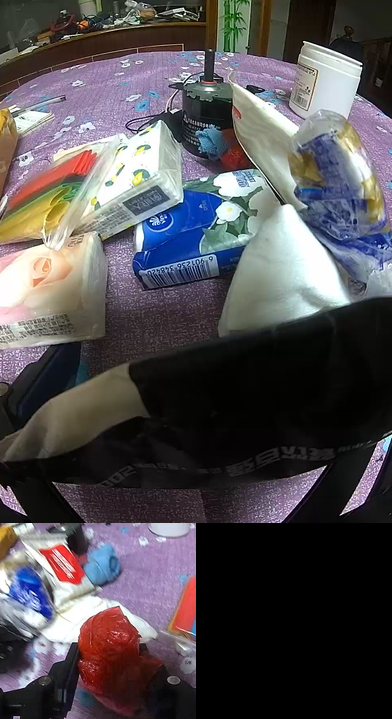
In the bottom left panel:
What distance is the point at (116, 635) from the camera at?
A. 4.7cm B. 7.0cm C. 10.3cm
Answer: C
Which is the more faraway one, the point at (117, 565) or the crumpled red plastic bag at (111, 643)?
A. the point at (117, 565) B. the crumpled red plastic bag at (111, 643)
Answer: A
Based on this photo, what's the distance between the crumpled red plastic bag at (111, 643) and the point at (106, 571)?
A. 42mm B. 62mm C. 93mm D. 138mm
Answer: D
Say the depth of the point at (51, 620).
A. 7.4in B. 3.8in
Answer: A
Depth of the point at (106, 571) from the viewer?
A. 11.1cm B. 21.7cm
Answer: B
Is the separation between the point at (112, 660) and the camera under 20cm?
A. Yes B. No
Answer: A
